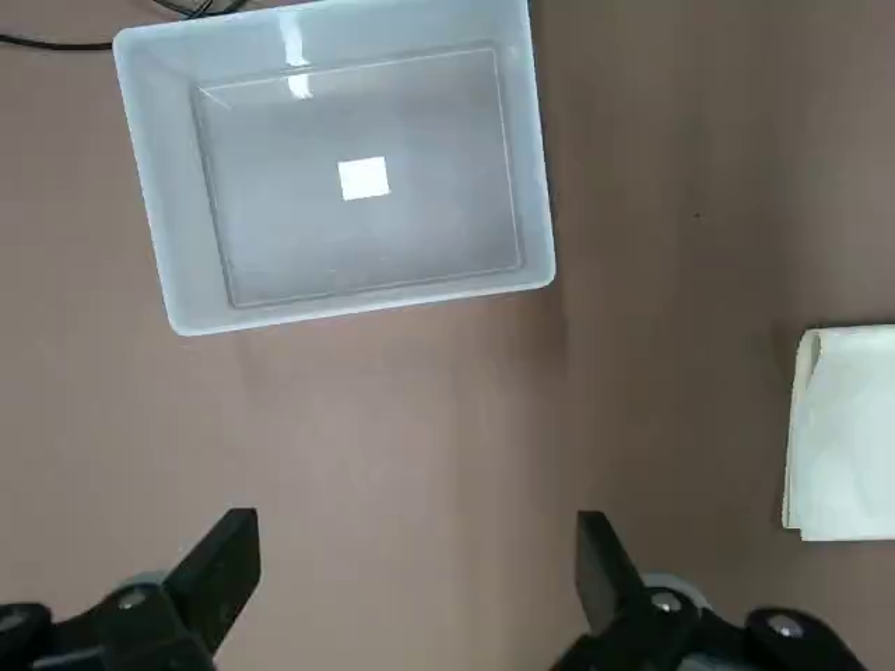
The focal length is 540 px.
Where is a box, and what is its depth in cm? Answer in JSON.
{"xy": [355, 301], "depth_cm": 48.1}
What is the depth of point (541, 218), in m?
0.450
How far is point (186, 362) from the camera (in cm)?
54.9
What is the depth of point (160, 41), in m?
0.425
